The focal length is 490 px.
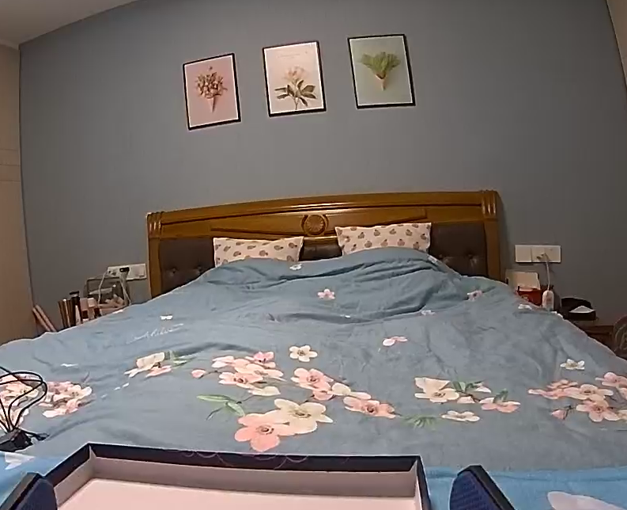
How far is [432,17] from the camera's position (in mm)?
2306

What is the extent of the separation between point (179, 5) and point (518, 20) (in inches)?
73.11

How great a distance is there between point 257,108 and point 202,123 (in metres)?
0.312

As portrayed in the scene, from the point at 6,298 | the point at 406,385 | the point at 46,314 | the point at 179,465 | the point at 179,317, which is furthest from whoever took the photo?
the point at 46,314

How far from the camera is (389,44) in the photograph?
2.351 metres

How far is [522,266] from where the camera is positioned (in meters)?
2.312

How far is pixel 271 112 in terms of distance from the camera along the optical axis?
246.1 centimetres

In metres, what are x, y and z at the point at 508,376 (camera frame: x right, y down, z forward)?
(0.400, 0.228, 0.906)

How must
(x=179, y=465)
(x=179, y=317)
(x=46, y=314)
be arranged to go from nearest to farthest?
(x=179, y=465)
(x=179, y=317)
(x=46, y=314)

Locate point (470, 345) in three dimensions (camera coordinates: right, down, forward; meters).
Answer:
(0.391, 0.209, 1.140)

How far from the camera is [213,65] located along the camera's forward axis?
2491 millimetres

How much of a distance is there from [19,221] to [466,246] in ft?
8.545

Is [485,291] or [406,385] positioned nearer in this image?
[406,385]

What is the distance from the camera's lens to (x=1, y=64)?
249.0 cm

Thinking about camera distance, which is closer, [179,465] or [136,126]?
[179,465]

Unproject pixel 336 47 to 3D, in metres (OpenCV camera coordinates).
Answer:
(0.144, -1.089, 2.393)

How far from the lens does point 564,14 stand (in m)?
2.188

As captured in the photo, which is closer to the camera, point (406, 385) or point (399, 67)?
point (406, 385)

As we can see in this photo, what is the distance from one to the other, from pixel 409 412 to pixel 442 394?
0.160 m

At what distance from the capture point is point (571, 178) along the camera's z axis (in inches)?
88.47

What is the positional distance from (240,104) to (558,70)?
1.702 m

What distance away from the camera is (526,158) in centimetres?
227.8

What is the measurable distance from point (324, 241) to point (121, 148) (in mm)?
1299
